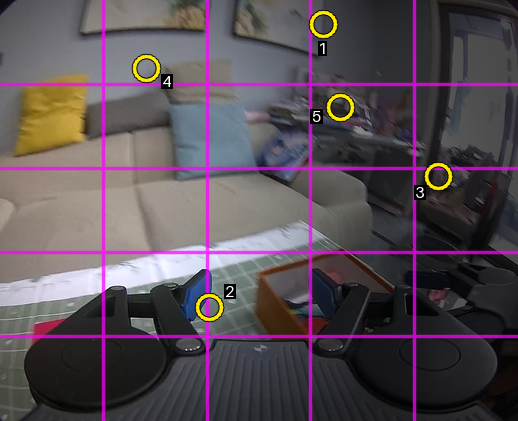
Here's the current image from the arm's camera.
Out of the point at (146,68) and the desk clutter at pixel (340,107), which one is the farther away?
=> The desk clutter at pixel (340,107).
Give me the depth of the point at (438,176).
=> ~178 centimeters.
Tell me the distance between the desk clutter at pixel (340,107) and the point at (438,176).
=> ~114 centimeters.
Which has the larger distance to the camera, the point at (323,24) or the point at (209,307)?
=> The point at (323,24).
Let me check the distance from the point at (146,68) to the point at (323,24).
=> ~145 centimeters.
